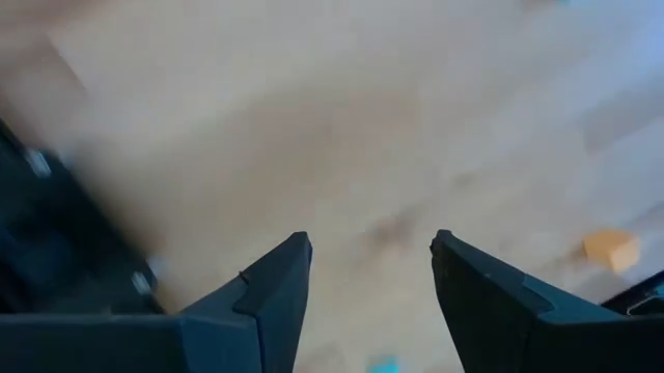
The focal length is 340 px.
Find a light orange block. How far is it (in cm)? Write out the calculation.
Position in the image: (609, 245)
Edge pixels: (585, 251), (639, 251)
Span in the image = 639 − 585 = 54 px
True span ≈ 5.8 cm
Depth = focal length × true span / span in the image = 340 × 5.8 / 54 = 36.5 cm
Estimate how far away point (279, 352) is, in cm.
7.2
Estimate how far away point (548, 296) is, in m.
0.064
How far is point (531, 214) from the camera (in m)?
0.342
